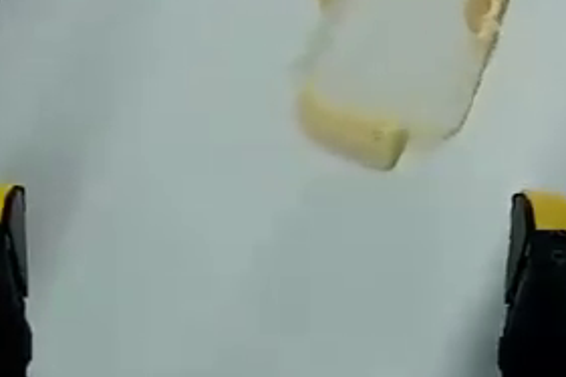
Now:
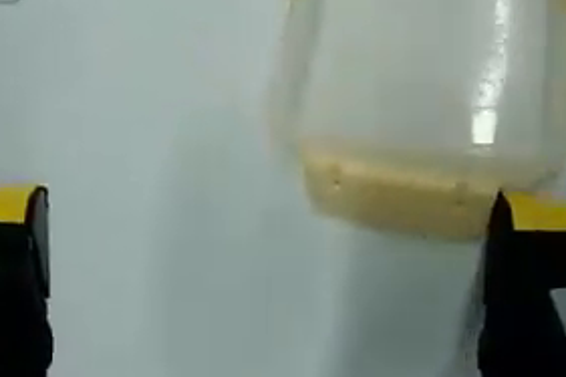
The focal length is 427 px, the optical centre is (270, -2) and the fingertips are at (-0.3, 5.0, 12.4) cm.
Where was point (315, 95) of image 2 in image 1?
[320, 72]
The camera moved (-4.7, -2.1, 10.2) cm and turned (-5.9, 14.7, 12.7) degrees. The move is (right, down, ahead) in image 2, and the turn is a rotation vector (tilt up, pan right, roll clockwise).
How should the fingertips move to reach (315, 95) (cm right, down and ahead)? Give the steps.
In image 1: (320, 72)
Lens distortion: small
Without the rotation = (320, 72) rotated by (5.9, -14.7, -12.7) degrees = (221, 27)
Disparity in x = 221 - 315 = -94 px
Pixels from centre = 221 - 270 = -49 px
Depth = (focal length × move right - pixels from centre × move ahead) / disparity = (427 × (-4.7) - (-49) × 10.2) / (-94) = (-2006.9 - (-499.8)) / (-94) = -1507.1 / (-94) = 16.0 cm
Right of the camera = (x - centre x) × depth / focal length = (315 - 270) × 16.0 / 427 = 1.7 cm
Down from the camera = (y - centre y) × depth / focal length = (95 - (-2)) × 16.0 / 427 = 3.6 cm
From the fingertips = (right, down, depth) - fingertips = (1.7, 3.6, 16.0) - (-0.3, 5.0, 12.4) = (2.0, -1.4, 3.6) cm
Would closing now pinch that exact spot? no
